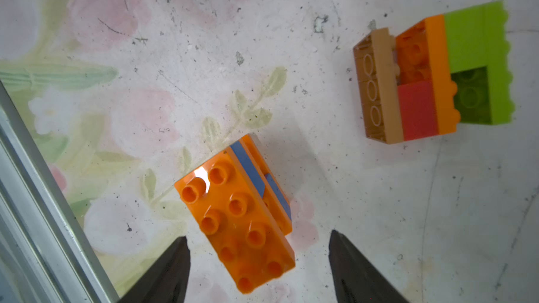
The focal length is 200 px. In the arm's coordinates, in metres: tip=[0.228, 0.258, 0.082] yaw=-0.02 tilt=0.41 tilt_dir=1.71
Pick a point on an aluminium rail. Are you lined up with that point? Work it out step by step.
Aluminium rail: at (22, 174)
Spot straight below the gripper: (259, 247)
Error right in the picture ≈ -0.230 m
Error up in the picture ≈ 0.005 m
Picture right, in the arm's axes = (cos(yaw), sin(yaw)) = (cos(-0.02), sin(-0.02)) = (1.000, -0.020)
Picture up, in the arm's axes = (-sin(yaw), cos(yaw)) = (0.020, 1.000)
Move = error right × picture right + error up × picture up = -0.230 × (1.000, -0.020) + 0.005 × (0.020, 1.000) = (-0.230, 0.010) m
Target = tip + move = (0.228, 0.258) + (-0.230, 0.010) = (-0.002, 0.268) m
Distance to move = √((-0.230)² + 0.010²) = 0.230 m
Lined up (within 0.02 m)? 0.230 ≥ 0.02, so no
